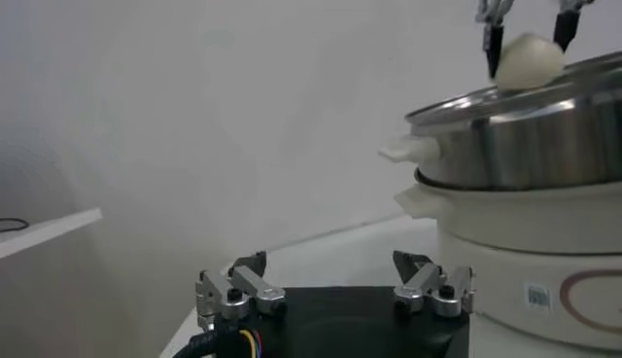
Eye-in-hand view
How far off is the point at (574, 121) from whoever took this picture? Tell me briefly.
Roughly 0.217m from the viewpoint.

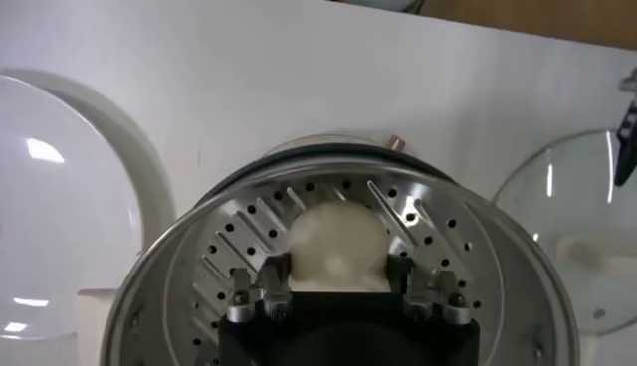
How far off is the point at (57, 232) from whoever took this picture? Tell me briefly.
Roughly 0.392m from the viewpoint.

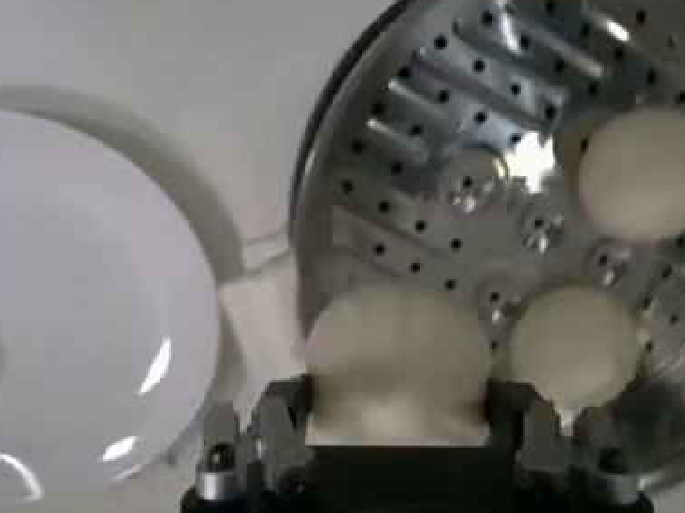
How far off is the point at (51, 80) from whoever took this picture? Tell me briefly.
Roughly 0.430m from the viewpoint.

